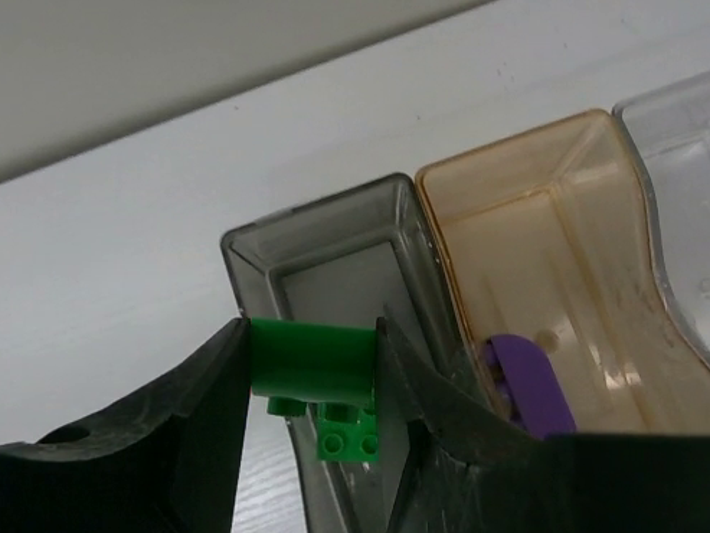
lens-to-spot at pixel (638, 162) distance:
216 mm.
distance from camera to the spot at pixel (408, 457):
72 mm.
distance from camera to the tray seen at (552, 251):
278 mm.
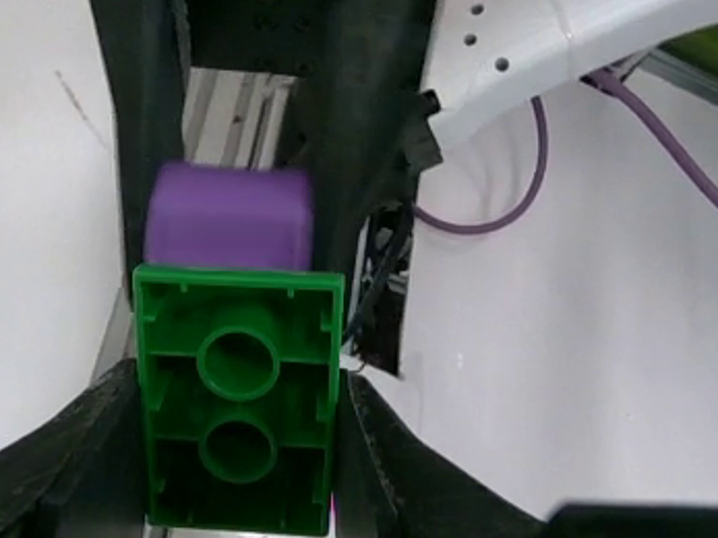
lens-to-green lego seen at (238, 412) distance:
129 mm.
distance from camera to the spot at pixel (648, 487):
608 mm.
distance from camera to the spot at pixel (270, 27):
205 mm.
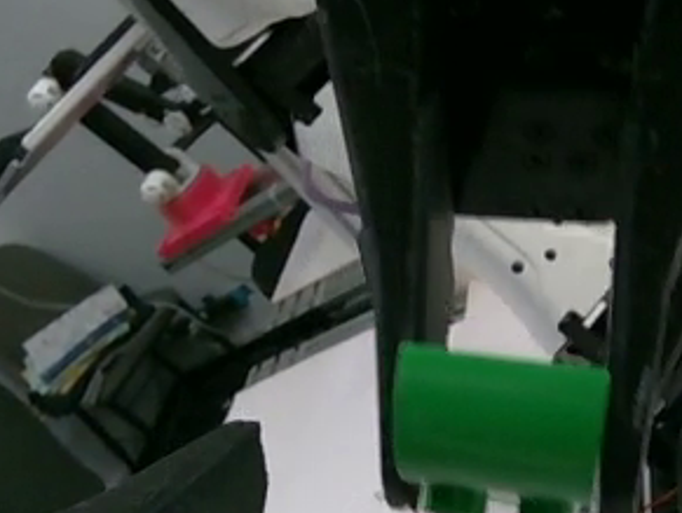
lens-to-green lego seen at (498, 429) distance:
139 mm.
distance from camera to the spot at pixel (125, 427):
2788 mm.
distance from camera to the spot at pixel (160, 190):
1514 mm.
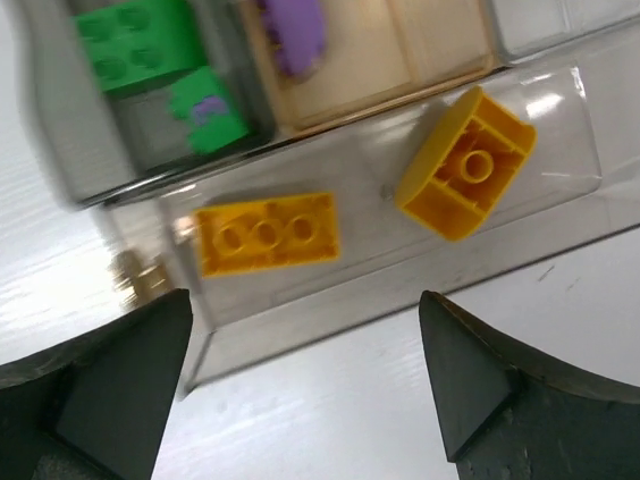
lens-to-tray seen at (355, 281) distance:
236 mm.
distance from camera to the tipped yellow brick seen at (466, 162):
191 mm.
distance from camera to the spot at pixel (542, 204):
238 mm.
